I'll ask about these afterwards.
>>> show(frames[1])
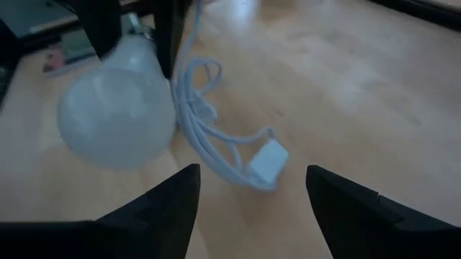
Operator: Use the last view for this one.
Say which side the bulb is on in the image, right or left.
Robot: left
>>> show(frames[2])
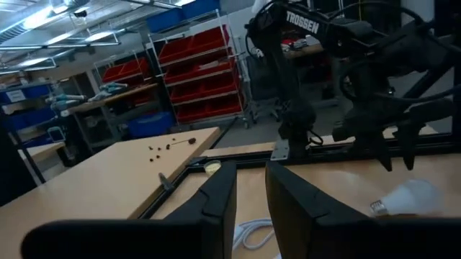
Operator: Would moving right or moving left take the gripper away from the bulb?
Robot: left
